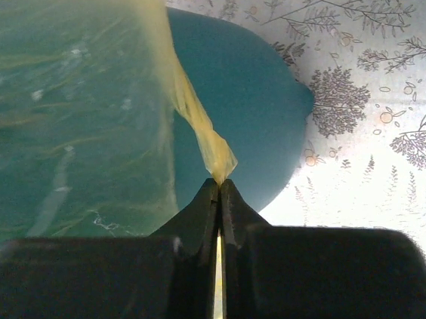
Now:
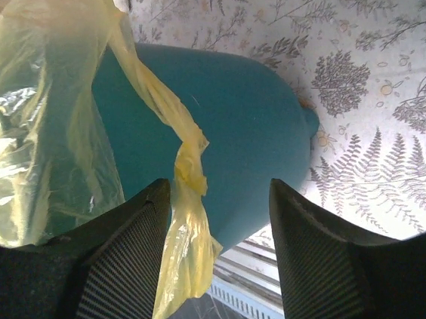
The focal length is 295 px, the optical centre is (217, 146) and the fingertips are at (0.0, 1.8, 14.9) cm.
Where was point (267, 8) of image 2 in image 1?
[261, 6]
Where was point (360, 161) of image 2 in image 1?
[349, 188]
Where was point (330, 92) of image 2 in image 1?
[324, 110]
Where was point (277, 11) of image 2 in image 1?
[272, 11]
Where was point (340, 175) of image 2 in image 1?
[326, 199]
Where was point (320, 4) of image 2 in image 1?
[322, 10]
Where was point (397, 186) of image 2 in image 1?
[386, 220]
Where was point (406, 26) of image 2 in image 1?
[417, 51]
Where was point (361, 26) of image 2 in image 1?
[366, 43]
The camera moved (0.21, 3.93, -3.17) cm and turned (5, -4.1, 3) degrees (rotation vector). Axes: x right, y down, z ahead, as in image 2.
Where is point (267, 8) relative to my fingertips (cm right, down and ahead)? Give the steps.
Match in image 1: (261, 6)
Lens distortion: small
With the camera's turn undone = (261, 6) rotated by (-5, 4.1, -3) degrees = (274, 32)
Shift in y = 32 - 8 = 24 px
Pixels from centre = 32 - 146 = -114 px
Depth = (focal length · move down - pixels from centre · move ahead) / shift = (295 · 3.93 - (-114) · (-3.17)) / 24 = (1159.35 - 361.38) / 24 = 797.97 / 24 = 33.2 cm
Right of the camera ≈ 5.7 cm
Down from the camera ≈ -15.8 cm
From the fingertips = (right, down, depth) - fingertips = (5.7, -15.8, 33.2) - (0.0, 1.8, 14.9) = (5.7, -17.6, 18.3) cm
Between the fingers? no
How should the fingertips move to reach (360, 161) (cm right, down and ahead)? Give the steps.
Match in image 1: (349, 188)
Lens distortion: small
With the camera's turn undone = (349, 188) rotated by (-5, 4.1, -3) degrees = (380, 209)
Shift in y = 209 - 161 = 48 px
Pixels from centre = 209 - 146 = 63 px
Depth = (focal length · move down - pixels from centre · move ahead) / shift = (295 · 3.93 - 63 · (-3.17)) / 48 = (1159.35 - (-199.71)) / 48 = 1359.06 / 48 = 28.3 cm
Right of the camera ≈ 13.9 cm
Down from the camera ≈ 1.5 cm
From the fingertips = (right, down, depth) - fingertips = (13.9, 1.5, 28.3) - (0.0, 1.8, 14.9) = (13.9, -0.3, 13.4) cm
Between the fingers? no
